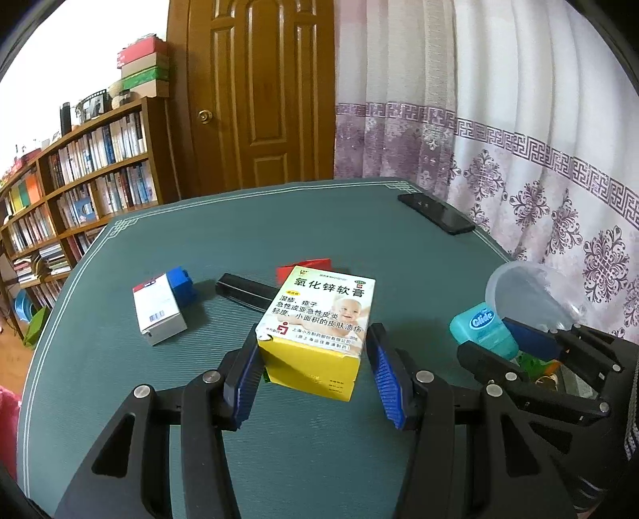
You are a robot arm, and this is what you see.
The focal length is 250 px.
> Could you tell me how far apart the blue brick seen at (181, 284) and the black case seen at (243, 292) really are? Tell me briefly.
Looks like 2.8 in.
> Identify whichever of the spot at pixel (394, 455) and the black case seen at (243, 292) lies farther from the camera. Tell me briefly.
The black case seen at (243, 292) lies farther out.
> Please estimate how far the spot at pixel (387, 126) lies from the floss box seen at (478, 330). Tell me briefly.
Approximately 24.2 in.
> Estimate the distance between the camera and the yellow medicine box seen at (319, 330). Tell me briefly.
Somewhere near 3.9 in.
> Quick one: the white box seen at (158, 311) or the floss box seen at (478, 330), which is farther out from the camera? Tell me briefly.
Farther: the white box
